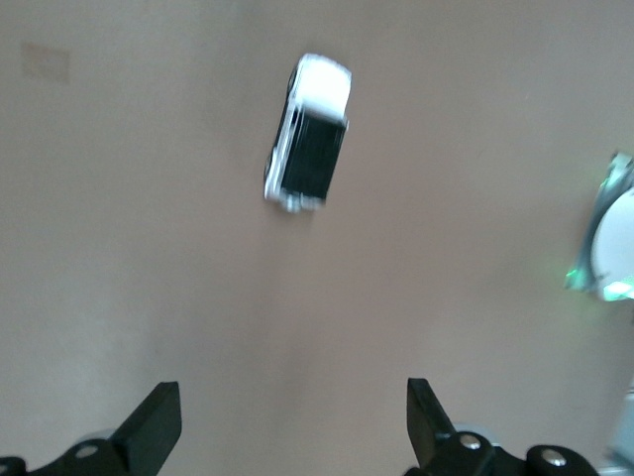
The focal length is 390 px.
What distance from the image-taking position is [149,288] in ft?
1.11

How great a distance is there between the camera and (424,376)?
482 mm

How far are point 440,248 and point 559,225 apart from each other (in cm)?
19.7

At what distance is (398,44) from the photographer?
0.38m

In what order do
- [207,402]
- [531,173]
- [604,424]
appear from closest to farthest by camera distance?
[207,402] < [531,173] < [604,424]

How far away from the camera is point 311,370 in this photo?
41.9 centimetres

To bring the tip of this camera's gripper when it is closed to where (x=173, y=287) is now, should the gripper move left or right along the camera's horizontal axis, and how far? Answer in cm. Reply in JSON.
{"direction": "left", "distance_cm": 12.2}

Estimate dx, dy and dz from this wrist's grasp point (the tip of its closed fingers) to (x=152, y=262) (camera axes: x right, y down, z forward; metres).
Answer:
(-0.136, -0.045, 0.170)

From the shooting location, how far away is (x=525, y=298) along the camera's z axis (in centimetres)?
52.0

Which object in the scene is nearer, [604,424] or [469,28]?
[469,28]

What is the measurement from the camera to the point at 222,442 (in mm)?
398

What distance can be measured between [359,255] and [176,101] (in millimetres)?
226

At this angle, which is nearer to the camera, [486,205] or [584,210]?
[486,205]

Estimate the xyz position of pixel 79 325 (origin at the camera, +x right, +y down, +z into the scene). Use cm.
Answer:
(-20.4, 7.1, 32.4)

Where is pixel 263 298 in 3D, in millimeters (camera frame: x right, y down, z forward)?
(-56, 56, 380)

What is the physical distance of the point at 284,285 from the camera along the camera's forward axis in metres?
0.39

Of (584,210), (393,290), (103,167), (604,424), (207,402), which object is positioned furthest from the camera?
(604,424)

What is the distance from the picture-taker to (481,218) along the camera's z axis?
462mm

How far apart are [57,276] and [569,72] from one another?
0.59 m

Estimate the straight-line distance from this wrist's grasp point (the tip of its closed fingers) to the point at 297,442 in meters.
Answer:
0.32

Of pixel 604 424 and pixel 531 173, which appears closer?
pixel 531 173

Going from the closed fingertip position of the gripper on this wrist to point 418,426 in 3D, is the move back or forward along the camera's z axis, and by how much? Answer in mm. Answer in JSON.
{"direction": "back", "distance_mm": 35}

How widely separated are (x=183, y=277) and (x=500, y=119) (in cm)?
38.6

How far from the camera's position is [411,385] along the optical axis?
14.3 cm

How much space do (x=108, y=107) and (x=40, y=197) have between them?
87mm

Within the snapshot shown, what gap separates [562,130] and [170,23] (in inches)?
18.14

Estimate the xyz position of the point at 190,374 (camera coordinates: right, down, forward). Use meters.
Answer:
(-0.125, 0.128, 0.370)
